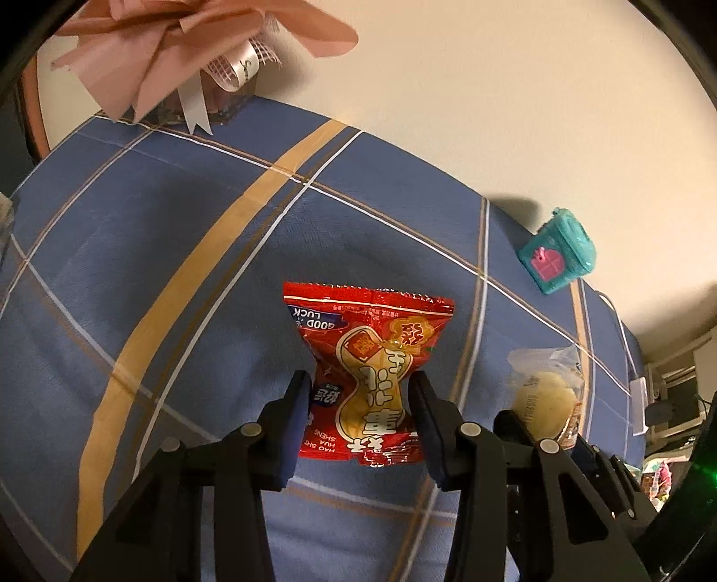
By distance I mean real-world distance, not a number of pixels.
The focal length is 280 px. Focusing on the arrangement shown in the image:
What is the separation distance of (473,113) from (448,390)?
0.317 meters

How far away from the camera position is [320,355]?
10.3cm

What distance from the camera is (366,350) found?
10.2 cm

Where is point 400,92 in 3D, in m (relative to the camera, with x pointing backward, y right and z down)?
(-0.265, 0.054, -0.270)

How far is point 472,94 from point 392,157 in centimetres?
13.6

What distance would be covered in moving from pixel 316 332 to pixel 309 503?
12.1 cm

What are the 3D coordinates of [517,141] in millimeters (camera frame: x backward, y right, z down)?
(-261, 203, -211)

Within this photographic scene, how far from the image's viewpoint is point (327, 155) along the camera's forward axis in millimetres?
276

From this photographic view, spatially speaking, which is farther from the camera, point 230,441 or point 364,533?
point 364,533

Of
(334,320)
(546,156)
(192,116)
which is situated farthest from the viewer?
(546,156)

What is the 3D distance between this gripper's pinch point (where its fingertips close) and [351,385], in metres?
0.029

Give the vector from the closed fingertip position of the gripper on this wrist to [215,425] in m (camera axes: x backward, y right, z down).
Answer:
(-0.013, -0.087, 0.038)

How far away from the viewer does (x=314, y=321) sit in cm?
10.0

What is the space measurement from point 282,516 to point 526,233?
1.453 ft

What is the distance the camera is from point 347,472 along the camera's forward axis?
155mm

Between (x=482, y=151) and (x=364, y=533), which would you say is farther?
(x=482, y=151)

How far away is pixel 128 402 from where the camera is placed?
126mm

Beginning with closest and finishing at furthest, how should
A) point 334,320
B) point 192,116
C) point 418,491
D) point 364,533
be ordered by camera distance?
point 334,320 < point 364,533 < point 418,491 < point 192,116

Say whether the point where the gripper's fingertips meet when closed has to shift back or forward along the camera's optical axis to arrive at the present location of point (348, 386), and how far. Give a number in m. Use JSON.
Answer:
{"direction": "back", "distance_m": 0.028}

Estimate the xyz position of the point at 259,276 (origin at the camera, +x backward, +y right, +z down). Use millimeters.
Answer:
(-193, -72, -23)

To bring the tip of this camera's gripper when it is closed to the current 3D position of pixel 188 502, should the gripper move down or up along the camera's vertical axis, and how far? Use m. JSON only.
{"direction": "down", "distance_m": 0.017}

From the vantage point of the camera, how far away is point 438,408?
87mm

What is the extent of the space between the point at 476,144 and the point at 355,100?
0.169 meters

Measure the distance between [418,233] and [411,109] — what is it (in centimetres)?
17.9

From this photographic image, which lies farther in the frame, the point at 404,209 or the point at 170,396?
the point at 404,209

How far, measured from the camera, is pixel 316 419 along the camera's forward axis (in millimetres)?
102

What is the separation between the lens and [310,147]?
0.900 ft
